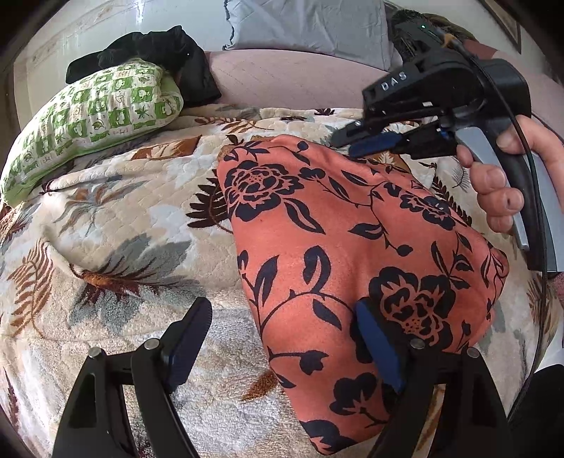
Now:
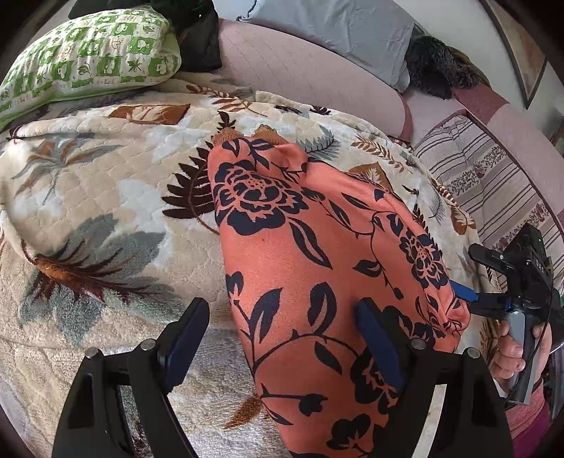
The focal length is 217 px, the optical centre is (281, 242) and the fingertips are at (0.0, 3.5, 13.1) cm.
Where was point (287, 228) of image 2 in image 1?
[282, 207]
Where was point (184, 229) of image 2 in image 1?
[207, 235]
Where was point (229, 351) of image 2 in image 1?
[247, 328]
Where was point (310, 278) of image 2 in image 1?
[303, 243]
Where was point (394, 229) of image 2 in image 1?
[392, 194]
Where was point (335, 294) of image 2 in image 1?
[329, 255]
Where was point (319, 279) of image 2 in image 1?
[311, 243]
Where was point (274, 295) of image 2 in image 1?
[272, 262]
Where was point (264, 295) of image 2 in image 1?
[264, 264]
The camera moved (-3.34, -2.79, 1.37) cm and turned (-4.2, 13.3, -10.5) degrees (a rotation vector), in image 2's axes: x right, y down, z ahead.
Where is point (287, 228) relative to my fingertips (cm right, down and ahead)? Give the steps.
Same point in image 1: (282, 207)
Lens distortion: small
Corrected for the turn = (282, 207) rotated by (4.2, -13.3, 10.5) degrees = (239, 186)
Parallax in x = 239 − 287 = -48 px
Pixels from centre = 239 − 281 = -42 px
Depth = (focal length × move right − pixels from centre × move ahead) / parallax = (217 × (-3.34) − (-42) × 1.37) / (-48) = (-724.78 − (-57.54)) / (-48) = -667.24 / (-48) = 13.9 cm
Right of the camera = (x − centre x) × depth / focal length = (287 − 281) × 13.9 / 217 = 0.4 cm
Down from the camera = (y − centre y) × depth / focal length = (228 − 242) × 13.9 / 217 = -0.9 cm
Offset = (right, down, depth) − fingertips = (0.4, -0.9, 13.9) − (0.0, 3.5, 13.1) = (0.4, -4.4, 0.8) cm
Between the fingers? no
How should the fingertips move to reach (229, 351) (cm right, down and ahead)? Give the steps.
Same point in image 1: (247, 328)
Lens distortion: large, but it mostly cancels out here
Corrected for the turn = (247, 328) rotated by (4.2, -13.3, 10.5) degrees = (179, 303)
Parallax in x = 179 − 229 = -50 px
Pixels from centre = 179 − 281 = -102 px
Depth = (focal length × move right − pixels from centre × move ahead) / parallax = (217 × (-3.34) − (-102) × 1.37) / (-50) = (-724.78 − (-139.74)) / (-50) = -585.04 / (-50) = 11.7 cm
Right of the camera ≈ -3.1 cm
Down from the camera ≈ 6.6 cm
Offset = (right, down, depth) − fingertips = (-3.1, 6.6, 11.7) − (0.0, 3.5, 13.1) = (-3.1, 3.1, -1.4) cm
Between the fingers? no
